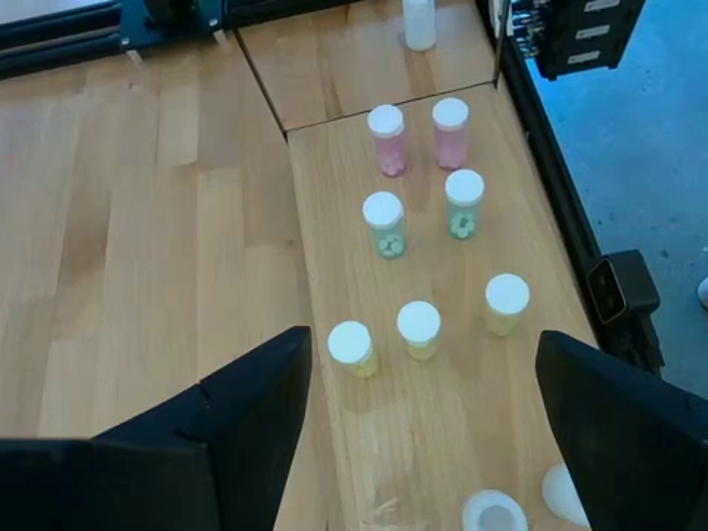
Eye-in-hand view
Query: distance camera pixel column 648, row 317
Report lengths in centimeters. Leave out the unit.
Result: 32.8
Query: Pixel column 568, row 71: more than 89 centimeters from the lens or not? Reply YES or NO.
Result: NO.
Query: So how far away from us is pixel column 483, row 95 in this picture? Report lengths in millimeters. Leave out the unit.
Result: 432
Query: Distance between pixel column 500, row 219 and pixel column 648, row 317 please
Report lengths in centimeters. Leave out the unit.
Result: 13.0
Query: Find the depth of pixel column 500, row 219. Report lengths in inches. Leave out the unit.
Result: 14.9
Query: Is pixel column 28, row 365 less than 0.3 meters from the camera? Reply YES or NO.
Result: NO.
